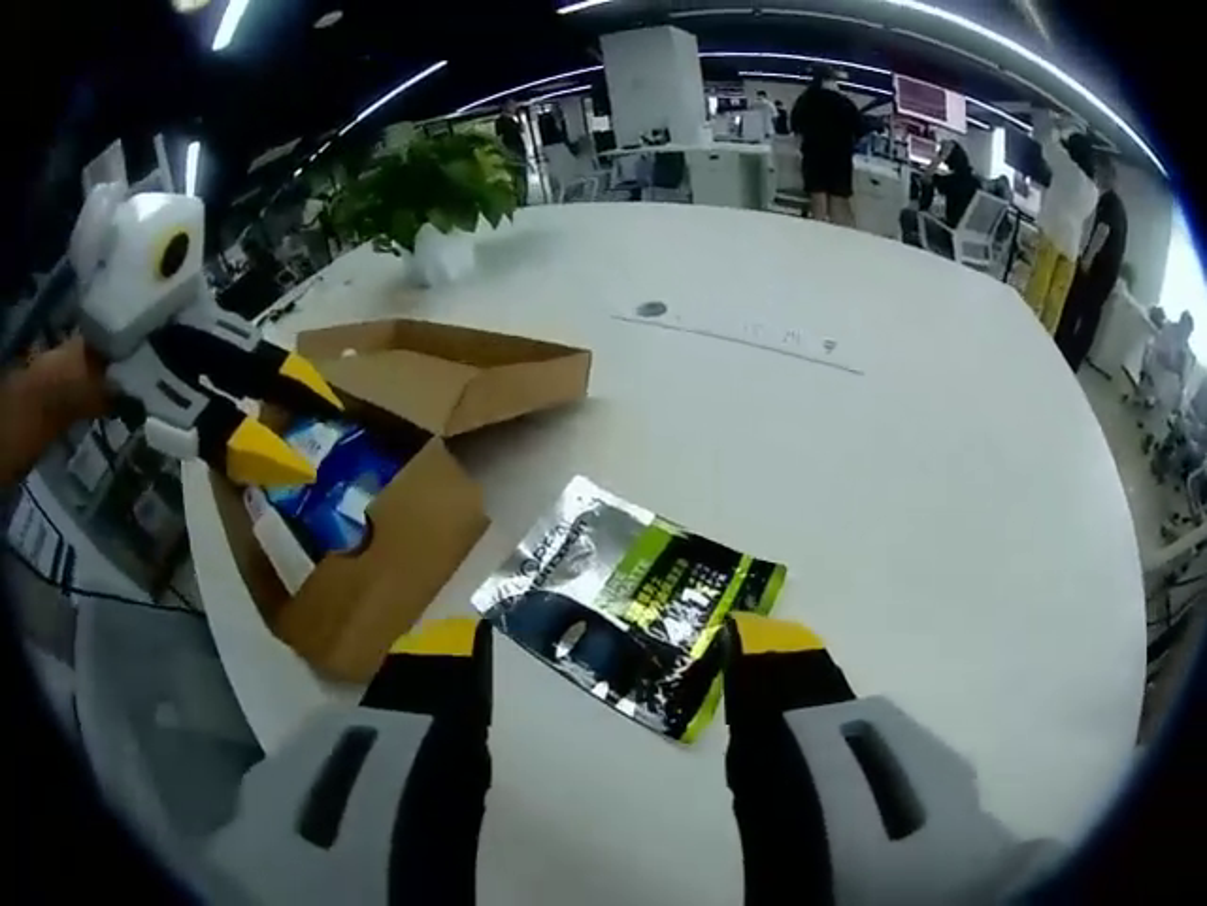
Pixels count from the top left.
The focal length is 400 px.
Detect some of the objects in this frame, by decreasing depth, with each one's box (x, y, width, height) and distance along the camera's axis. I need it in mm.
1. computer monitor: [536, 111, 30, 34], 4265 mm
2. white office chair: [543, 143, 47, 53], 2642 mm
3. white office chair: [558, 174, 47, 30], 2583 mm
4. green potted plant: [330, 134, 189, 151], 517 mm
5. brown cardboard box: [211, 319, 379, 362], 308 mm
6. black green foil packet: [473, 476, 313, 266], 218 mm
7. blue plastic package: [264, 419, 141, 140], 217 mm

